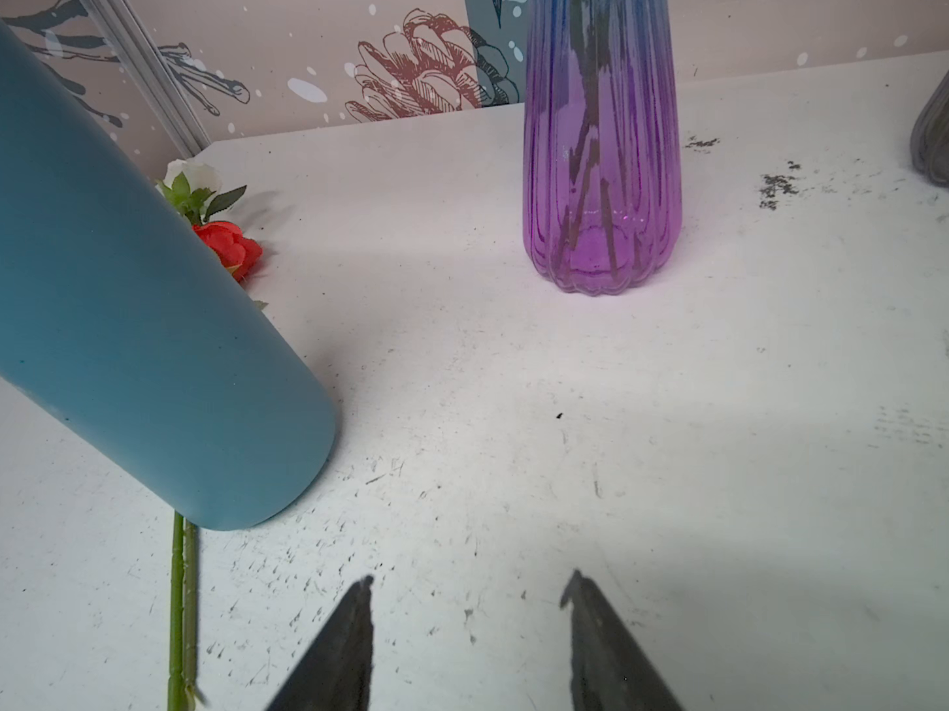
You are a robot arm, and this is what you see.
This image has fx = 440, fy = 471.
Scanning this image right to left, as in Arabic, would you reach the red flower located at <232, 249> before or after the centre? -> after
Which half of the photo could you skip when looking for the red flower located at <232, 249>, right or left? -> right
